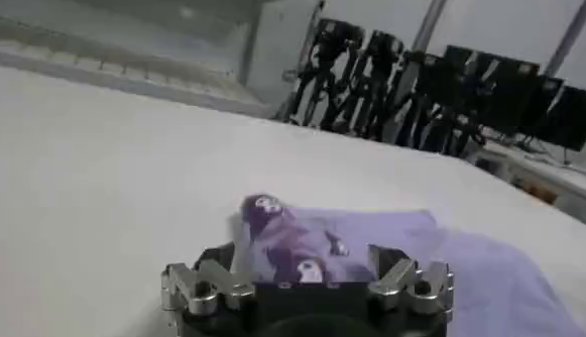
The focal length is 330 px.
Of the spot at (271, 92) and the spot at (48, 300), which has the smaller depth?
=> The spot at (48, 300) is nearer.
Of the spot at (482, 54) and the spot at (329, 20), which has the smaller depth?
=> The spot at (329, 20) is nearer.
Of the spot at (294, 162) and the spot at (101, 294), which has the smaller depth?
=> The spot at (101, 294) is nearer.
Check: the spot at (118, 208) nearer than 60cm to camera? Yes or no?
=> yes
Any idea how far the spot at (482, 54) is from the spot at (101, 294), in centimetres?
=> approx 213.2cm
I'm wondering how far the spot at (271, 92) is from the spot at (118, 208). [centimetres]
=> 122.6cm or so.
